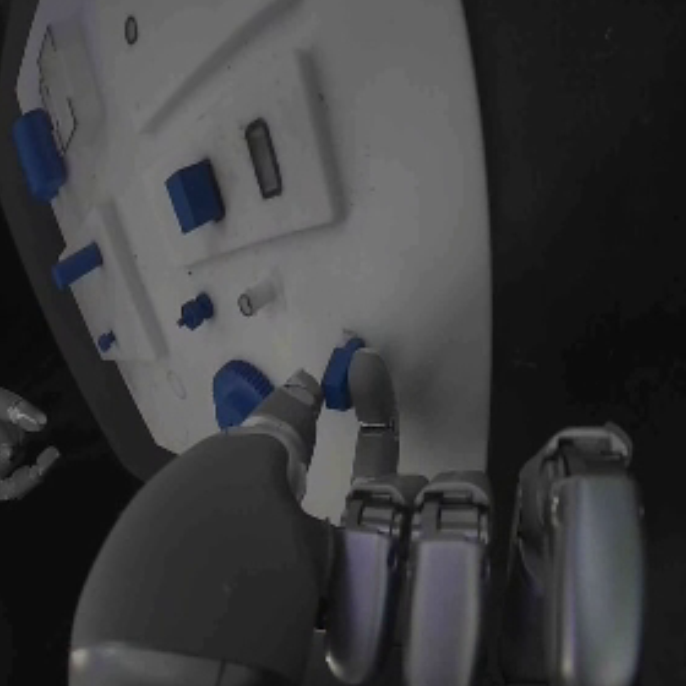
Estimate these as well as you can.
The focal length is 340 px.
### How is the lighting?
Dim, with dark surroundings.

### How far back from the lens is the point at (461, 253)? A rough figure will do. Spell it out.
One hundred seven millimetres.

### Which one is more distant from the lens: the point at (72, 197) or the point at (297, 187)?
The point at (72, 197).

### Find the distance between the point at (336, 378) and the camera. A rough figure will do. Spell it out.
One hundred thirty-two millimetres.

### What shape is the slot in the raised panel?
It is a narrow rectangle with rounded corners.

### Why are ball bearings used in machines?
They reduce friction between moving parts, such as a rotating shaft and its housing.

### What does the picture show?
A robotic hand reaches over a pale board holding several blue parts, with part of another robotic hand visible at the left.

